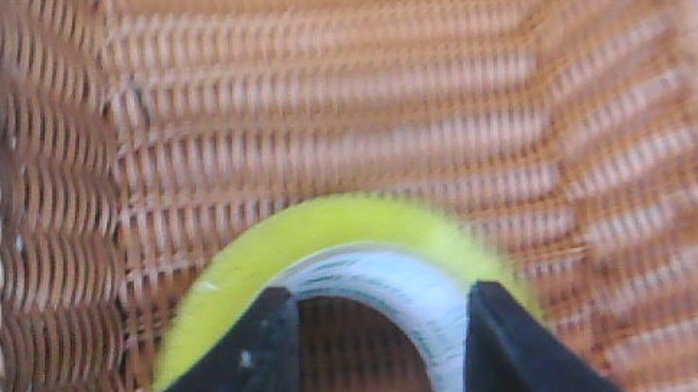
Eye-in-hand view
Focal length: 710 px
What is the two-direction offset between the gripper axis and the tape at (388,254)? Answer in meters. 0.004 meters right, then 0.027 meters down
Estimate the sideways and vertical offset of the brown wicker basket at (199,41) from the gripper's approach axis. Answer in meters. 0.067 meters left, then 0.021 meters up
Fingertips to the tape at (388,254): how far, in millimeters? 96 millimeters
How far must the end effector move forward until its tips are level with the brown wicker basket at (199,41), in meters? 0.177 meters
